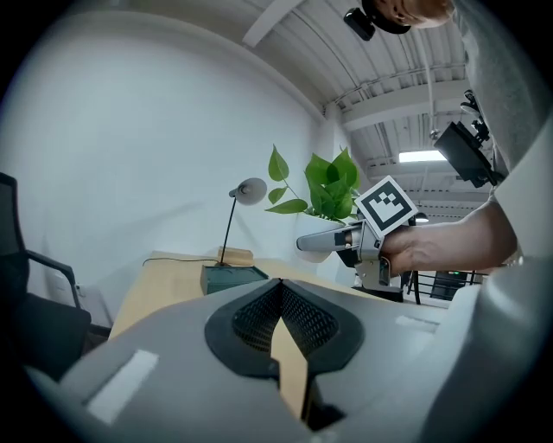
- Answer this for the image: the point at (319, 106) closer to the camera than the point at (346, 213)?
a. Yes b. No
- b
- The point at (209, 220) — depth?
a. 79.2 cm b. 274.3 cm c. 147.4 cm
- a
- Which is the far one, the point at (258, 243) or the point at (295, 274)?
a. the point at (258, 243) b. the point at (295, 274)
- a
